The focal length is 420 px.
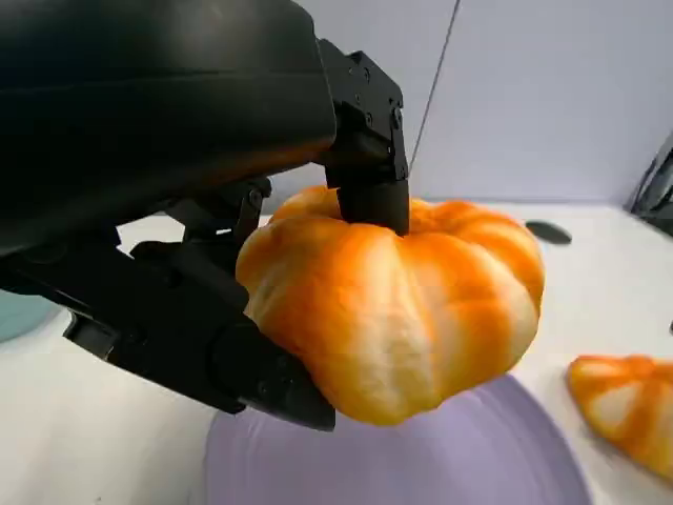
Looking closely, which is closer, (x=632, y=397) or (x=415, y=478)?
(x=415, y=478)

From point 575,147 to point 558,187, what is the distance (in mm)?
61

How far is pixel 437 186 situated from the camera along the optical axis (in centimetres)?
54.9

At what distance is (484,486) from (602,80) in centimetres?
52.2

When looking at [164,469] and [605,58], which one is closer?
[164,469]

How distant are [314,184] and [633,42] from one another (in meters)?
0.428

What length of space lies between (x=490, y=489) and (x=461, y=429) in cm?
3.9

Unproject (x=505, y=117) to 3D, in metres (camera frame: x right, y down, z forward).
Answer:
(0.205, -0.173, 0.518)

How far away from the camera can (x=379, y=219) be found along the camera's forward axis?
0.457ft

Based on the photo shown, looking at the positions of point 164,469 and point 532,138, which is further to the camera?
point 532,138

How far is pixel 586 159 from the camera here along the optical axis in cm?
58.9

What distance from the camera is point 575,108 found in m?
0.537

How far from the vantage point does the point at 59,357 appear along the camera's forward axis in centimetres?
26.9

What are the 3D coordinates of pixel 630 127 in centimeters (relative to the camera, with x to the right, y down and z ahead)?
(40.7, -17.9, 57.8)

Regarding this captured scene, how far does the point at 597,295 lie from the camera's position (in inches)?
16.71

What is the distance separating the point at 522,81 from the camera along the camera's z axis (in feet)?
1.628

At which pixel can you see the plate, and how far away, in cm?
(442,463), 24.3 cm

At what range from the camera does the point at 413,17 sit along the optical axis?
0.425m

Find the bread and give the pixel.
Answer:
(410, 305)
